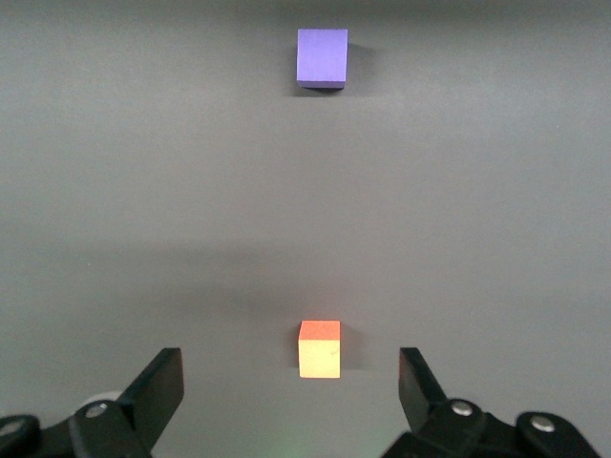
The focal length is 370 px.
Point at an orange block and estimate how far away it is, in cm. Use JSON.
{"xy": [319, 348], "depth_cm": 54.8}
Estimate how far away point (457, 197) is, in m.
0.538
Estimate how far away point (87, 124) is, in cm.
55.2
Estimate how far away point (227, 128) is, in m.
0.539
